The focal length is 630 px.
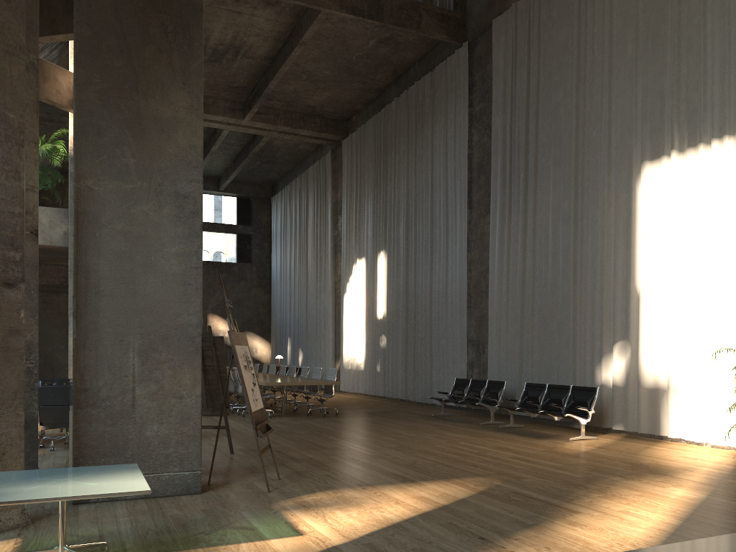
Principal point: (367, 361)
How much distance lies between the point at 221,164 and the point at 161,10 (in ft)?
72.9

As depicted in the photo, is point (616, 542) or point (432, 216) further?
point (432, 216)

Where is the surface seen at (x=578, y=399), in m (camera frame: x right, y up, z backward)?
(3.46, -0.62, -10.39)

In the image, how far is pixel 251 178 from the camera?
94.9 ft

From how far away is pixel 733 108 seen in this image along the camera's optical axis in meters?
8.82

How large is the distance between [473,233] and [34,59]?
10269mm

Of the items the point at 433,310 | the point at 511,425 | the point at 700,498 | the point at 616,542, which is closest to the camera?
the point at 616,542

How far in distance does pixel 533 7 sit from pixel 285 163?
51.1 feet

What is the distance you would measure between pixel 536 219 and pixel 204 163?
54.2 ft

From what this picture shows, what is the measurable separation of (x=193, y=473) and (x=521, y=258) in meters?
9.04

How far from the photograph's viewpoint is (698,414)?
30.3ft

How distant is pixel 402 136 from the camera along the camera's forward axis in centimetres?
1776

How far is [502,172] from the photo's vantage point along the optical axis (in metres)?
13.5

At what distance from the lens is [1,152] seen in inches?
181

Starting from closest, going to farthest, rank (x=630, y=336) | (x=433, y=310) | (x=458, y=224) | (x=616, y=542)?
(x=616, y=542)
(x=630, y=336)
(x=458, y=224)
(x=433, y=310)

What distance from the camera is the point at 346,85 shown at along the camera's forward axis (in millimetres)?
18881

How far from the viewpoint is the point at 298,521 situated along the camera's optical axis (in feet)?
16.3

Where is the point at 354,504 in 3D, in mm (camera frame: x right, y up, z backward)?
(-117, -1255, -5554)

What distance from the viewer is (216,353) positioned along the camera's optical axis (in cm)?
795

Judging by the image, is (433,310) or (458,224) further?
(433,310)

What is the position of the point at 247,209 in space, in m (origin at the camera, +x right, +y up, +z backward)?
(-5.70, 7.19, -29.90)

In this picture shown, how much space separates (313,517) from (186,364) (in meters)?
1.89

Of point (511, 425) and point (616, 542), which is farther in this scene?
point (511, 425)
